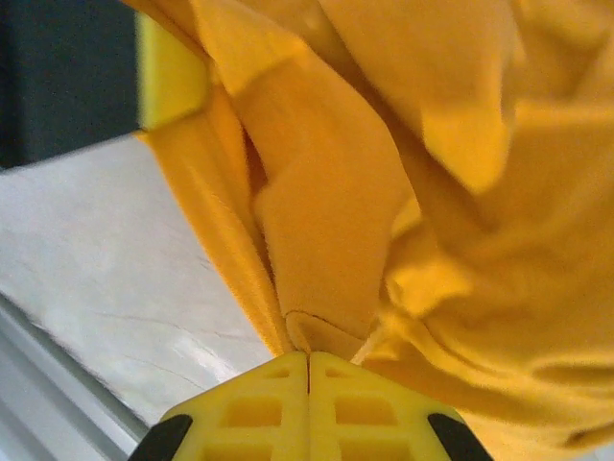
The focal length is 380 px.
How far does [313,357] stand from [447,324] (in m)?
0.070

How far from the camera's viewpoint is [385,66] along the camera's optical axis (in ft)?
0.443

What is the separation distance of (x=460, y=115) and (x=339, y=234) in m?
0.061

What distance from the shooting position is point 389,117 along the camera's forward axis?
14.6 cm

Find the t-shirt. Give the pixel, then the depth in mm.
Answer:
(326, 221), 109 mm

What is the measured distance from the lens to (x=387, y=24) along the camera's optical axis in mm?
133

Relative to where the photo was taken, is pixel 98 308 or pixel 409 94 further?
pixel 98 308

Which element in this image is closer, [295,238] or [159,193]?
[295,238]

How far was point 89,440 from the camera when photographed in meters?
0.211

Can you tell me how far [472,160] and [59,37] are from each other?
0.134 meters

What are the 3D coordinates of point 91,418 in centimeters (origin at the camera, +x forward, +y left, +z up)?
(21.4, 12.1, -10.7)

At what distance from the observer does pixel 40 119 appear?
110 mm

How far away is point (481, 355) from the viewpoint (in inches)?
4.99

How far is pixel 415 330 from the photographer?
0.450 ft

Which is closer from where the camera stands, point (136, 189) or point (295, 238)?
point (295, 238)

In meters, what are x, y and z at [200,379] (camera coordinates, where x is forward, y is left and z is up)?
(0.202, 0.055, -0.080)

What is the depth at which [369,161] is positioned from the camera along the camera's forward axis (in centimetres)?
11.6
